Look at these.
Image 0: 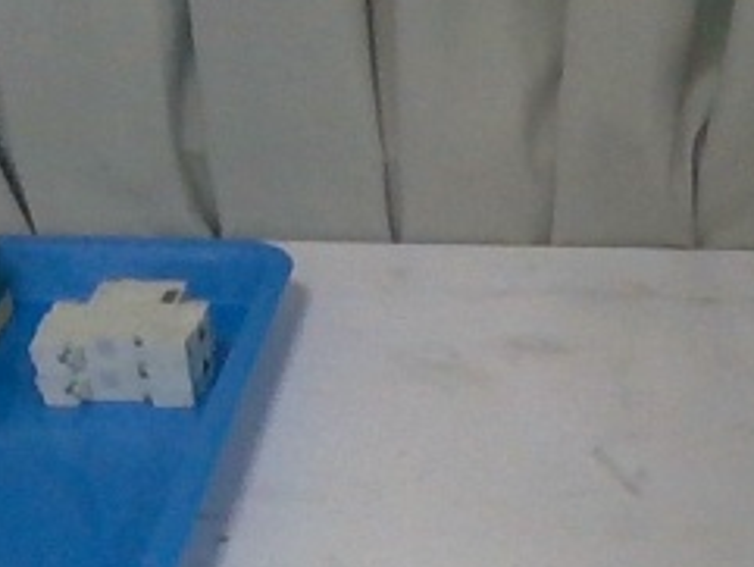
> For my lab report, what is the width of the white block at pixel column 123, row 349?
approx. 82 mm
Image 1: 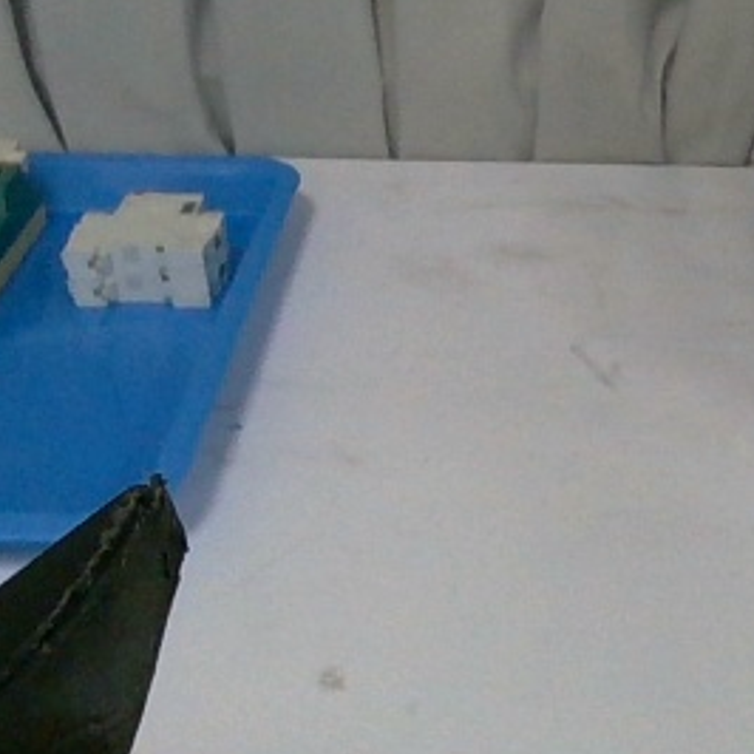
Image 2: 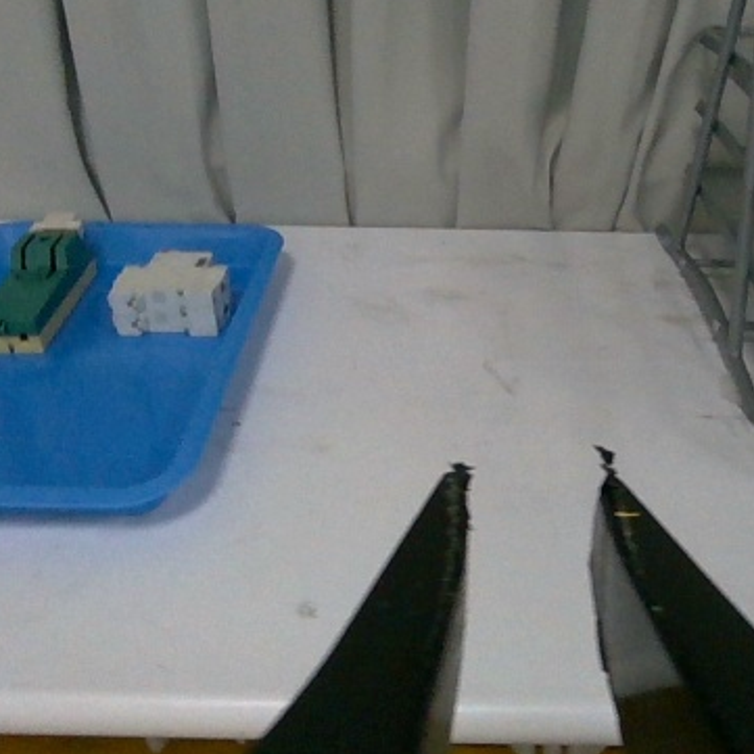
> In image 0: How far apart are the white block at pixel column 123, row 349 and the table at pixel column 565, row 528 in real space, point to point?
approx. 223 mm
